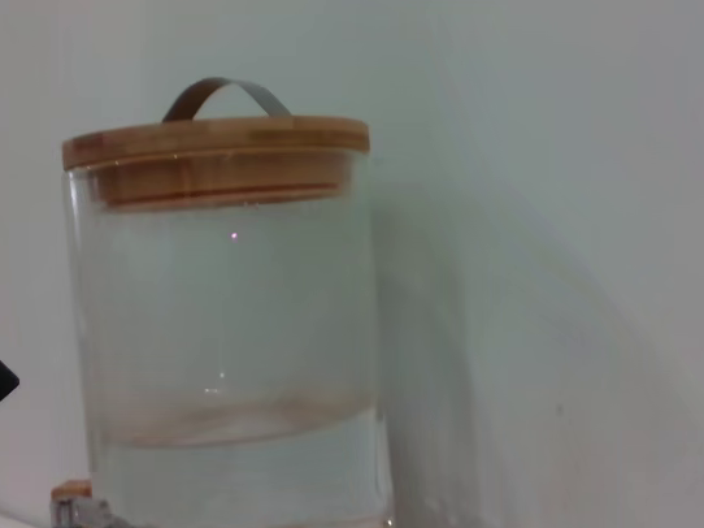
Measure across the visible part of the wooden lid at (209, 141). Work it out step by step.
True span ~ 14.0 cm
Edges: (62, 150), (368, 133)
Apparent span = sqrt((368 - 62)**2 + (150 - 133)**2) = 306 px
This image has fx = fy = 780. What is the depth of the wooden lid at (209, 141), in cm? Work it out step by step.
Distance = focal length * true span / apparent span = 780 * 14.0 / 306 = 35.7 cm
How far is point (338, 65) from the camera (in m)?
0.50
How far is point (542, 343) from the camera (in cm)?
43.0
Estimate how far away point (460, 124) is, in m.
0.45
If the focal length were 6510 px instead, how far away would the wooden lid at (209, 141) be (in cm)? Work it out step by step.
Distance = focal length * true span / apparent span = 6510 * 14.0 / 306 = 297.8 cm
